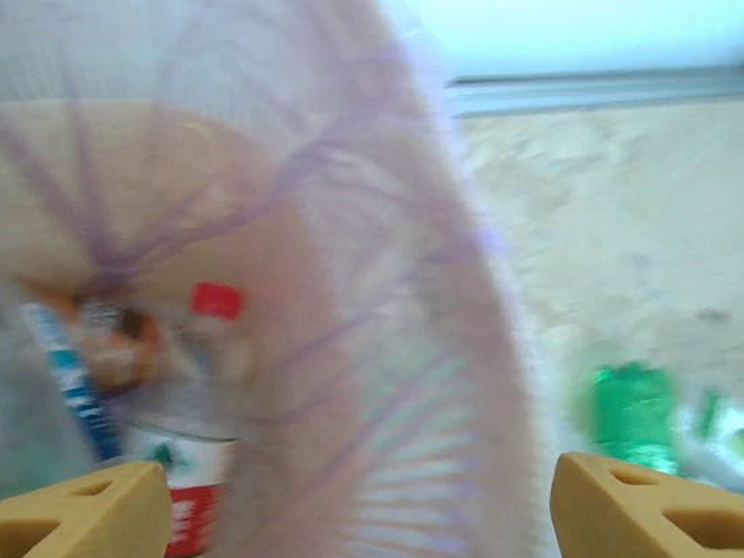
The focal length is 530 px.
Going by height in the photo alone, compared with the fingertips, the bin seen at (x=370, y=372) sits higher.
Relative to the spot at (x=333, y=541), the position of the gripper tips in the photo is higher.
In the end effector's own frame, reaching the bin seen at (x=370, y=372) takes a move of 0.005 m to the right, 0.030 m down and 0.076 m forward.
